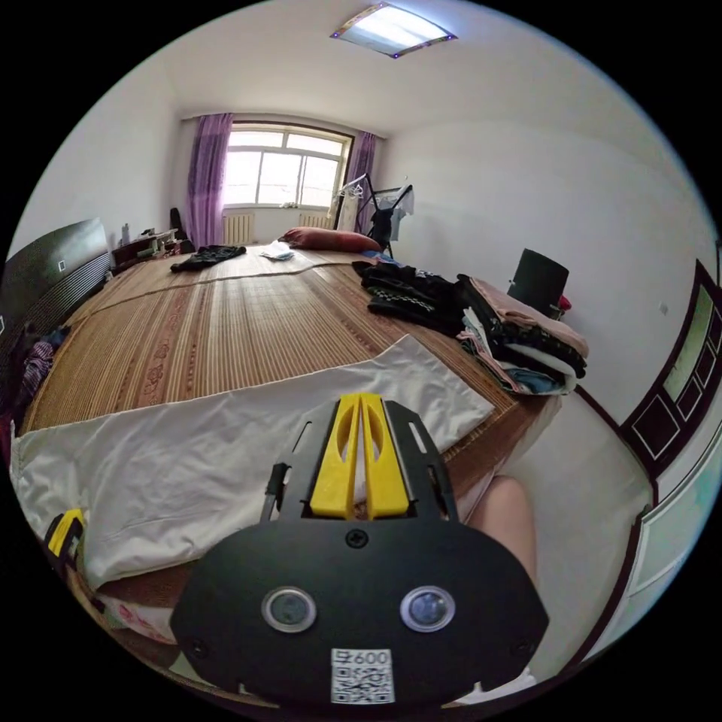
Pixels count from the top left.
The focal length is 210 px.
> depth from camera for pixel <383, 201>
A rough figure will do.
Maybe 486 cm.
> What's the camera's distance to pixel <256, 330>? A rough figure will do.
Depth: 104 cm.
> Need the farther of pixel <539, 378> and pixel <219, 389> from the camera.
Probably pixel <539, 378>.
